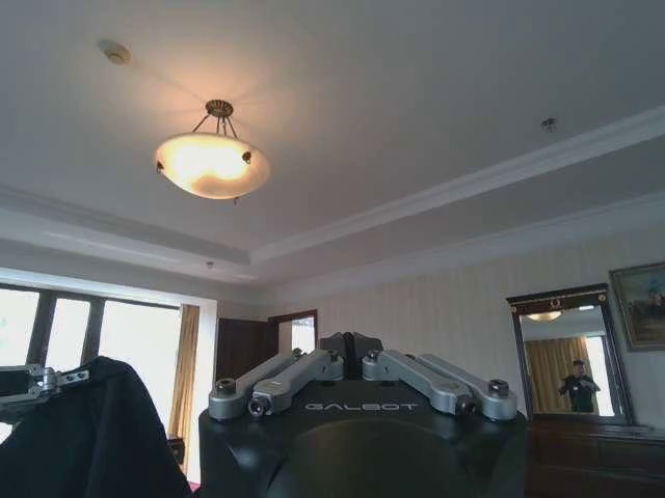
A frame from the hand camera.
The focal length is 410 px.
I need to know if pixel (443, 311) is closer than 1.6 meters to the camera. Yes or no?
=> No.
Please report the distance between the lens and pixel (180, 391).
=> 5.19 meters.
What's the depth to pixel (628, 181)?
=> 2.72 meters.
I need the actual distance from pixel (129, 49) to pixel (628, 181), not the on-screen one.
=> 3.06 meters.
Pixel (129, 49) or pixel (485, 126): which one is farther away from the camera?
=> Pixel (485, 126).
